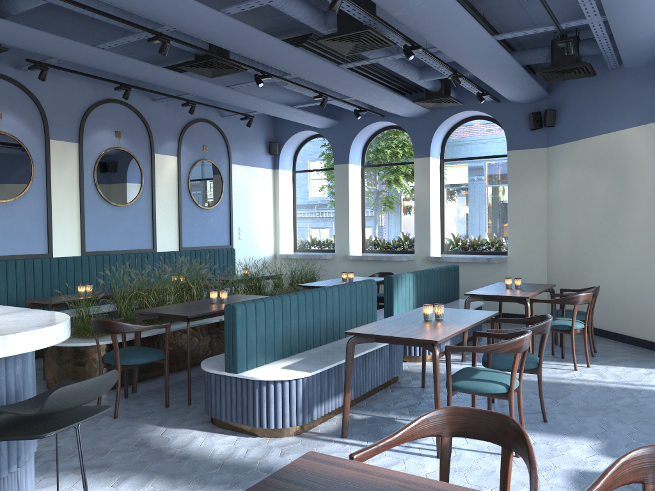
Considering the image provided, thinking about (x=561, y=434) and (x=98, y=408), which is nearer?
(x=98, y=408)

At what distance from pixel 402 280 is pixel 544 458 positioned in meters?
3.03

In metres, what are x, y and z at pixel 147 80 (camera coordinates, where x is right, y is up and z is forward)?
(-2.27, 2.08, 7.14)

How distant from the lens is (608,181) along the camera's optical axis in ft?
24.2

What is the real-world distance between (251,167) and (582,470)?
27.7ft

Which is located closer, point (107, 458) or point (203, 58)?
point (107, 458)

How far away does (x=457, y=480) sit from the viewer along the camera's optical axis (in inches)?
131

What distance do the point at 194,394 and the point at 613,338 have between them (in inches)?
211

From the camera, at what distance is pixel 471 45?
19.5 feet

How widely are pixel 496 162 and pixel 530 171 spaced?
0.86 meters

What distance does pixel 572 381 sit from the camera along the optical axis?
538cm

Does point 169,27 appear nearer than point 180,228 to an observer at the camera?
Yes

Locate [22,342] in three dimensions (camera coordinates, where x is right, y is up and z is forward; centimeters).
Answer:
(-116, -37, 216)

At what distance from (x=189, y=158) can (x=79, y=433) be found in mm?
7750

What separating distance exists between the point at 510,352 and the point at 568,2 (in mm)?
4419

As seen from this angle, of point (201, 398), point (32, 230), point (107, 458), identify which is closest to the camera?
point (107, 458)

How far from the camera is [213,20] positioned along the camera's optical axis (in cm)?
523

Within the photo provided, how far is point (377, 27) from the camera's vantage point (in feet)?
18.6

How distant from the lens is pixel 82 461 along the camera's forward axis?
2101mm

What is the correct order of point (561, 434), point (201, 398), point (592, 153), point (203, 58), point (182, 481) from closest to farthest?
point (182, 481) < point (561, 434) < point (201, 398) < point (203, 58) < point (592, 153)

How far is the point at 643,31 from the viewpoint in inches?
219

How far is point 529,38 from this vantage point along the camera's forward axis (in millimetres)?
7284

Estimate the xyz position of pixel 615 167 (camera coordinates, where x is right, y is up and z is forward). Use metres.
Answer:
(3.68, 1.00, 7.26)
